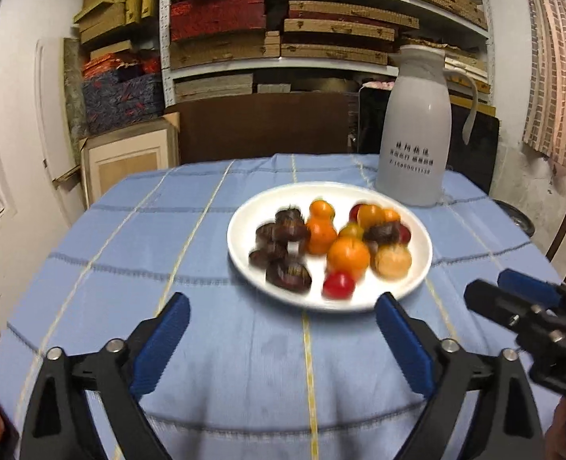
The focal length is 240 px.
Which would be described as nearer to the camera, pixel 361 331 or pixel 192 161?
pixel 361 331

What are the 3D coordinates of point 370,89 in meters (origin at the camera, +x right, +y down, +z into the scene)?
(0.407, -0.658, 0.952)

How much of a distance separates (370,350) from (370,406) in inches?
2.18

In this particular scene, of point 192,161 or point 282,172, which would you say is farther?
point 192,161

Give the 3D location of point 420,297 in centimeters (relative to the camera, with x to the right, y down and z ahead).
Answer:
(15.7, 7.7, 24.0)

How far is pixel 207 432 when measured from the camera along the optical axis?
0.134 metres

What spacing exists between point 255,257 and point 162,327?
0.587 feet

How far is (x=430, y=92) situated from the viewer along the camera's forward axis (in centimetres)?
30.7

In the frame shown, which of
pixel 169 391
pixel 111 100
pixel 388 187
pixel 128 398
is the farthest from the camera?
pixel 111 100

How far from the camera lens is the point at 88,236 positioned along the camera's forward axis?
34.1cm

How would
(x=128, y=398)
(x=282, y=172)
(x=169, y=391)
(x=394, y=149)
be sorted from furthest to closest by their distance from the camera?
(x=282, y=172)
(x=394, y=149)
(x=169, y=391)
(x=128, y=398)

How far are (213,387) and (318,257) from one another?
18.9cm

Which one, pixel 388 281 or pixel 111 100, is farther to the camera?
pixel 111 100

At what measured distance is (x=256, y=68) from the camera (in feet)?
3.279

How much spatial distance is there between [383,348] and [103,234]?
0.451m

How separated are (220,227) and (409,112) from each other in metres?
0.366

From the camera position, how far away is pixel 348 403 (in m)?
0.154

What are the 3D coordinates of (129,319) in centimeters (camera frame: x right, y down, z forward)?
(-17.1, 9.9, 21.9)

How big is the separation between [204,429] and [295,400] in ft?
0.254

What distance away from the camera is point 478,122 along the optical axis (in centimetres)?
100.2

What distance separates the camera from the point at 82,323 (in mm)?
202

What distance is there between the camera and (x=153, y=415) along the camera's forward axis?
137 millimetres

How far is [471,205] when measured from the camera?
39.8cm
